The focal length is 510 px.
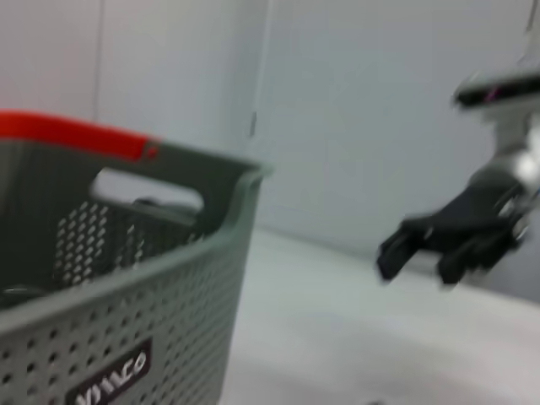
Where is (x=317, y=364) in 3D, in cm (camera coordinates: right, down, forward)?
(5.0, 15.1, 49.1)

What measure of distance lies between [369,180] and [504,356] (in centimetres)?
37.0

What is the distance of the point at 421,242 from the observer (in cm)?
42.9

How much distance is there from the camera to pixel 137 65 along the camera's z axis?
591mm

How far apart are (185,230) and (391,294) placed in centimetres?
38.1

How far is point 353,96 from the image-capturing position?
85.0 cm

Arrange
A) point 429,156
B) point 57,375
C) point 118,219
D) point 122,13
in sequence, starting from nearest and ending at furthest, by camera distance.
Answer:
point 57,375
point 118,219
point 122,13
point 429,156

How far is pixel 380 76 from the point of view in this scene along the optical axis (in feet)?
2.732

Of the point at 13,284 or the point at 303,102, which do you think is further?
the point at 303,102

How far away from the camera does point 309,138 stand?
885mm

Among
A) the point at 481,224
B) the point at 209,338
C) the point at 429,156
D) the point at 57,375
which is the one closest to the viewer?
the point at 57,375

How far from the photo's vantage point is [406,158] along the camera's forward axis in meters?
0.839

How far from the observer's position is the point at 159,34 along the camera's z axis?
24.27 inches

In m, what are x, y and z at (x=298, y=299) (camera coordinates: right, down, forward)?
(0.042, 0.117, 0.642)

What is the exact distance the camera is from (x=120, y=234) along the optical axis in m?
0.456

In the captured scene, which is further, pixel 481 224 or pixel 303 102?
pixel 303 102

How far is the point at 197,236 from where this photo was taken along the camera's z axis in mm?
422

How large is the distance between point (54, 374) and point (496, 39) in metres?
0.778

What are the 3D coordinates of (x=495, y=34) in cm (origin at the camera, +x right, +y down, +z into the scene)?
(34.3, -25.6, 77.2)

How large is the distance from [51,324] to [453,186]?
0.737 metres

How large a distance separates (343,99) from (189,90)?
281 millimetres

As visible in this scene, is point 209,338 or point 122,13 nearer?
point 209,338

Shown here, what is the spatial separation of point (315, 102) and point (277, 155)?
4.49 inches
